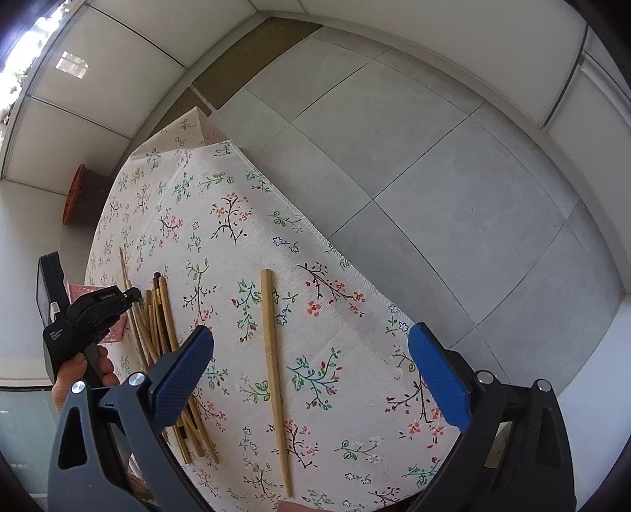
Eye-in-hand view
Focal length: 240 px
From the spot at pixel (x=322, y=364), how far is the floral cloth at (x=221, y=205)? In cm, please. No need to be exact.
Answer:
17
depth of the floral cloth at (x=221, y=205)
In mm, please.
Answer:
224
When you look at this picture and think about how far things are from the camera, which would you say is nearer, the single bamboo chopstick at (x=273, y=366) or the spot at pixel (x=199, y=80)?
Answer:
single bamboo chopstick at (x=273, y=366)
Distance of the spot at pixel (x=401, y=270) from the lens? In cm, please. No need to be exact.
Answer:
40
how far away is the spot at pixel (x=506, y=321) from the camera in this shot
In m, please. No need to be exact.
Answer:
0.31
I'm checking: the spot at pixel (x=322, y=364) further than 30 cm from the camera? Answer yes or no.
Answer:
no
